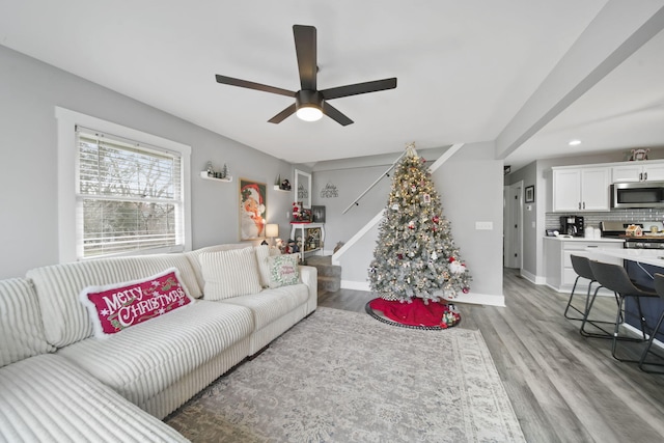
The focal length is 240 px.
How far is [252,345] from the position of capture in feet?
6.91

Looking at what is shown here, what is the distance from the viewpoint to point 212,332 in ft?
5.43

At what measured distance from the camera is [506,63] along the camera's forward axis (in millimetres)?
1789

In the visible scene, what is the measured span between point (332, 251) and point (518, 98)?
13.9 feet

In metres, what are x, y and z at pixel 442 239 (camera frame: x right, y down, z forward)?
(1.48, 0.24, 3.18)

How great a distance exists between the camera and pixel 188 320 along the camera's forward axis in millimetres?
1720

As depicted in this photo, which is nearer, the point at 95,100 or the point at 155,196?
the point at 95,100

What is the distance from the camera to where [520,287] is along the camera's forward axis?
4.20m

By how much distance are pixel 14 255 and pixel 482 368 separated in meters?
3.68

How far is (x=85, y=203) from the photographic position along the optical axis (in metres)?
2.10

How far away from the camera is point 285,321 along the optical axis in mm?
2559

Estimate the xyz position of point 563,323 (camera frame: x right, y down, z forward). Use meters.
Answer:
(2.72, 1.19, 2.79)

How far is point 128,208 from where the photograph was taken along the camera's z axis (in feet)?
7.88

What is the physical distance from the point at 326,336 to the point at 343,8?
2675mm

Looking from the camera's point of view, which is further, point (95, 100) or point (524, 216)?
point (524, 216)

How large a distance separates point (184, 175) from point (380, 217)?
9.20ft

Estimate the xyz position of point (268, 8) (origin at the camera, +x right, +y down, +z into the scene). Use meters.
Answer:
(-0.36, -1.22, 1.36)

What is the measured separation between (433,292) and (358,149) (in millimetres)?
2498

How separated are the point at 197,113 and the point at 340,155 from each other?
2369 millimetres

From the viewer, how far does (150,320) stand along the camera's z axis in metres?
1.72

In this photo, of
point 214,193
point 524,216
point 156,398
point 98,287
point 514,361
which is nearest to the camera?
point 156,398

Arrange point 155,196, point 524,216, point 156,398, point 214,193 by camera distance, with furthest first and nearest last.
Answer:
point 524,216 > point 214,193 > point 155,196 > point 156,398

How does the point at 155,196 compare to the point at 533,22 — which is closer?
the point at 533,22
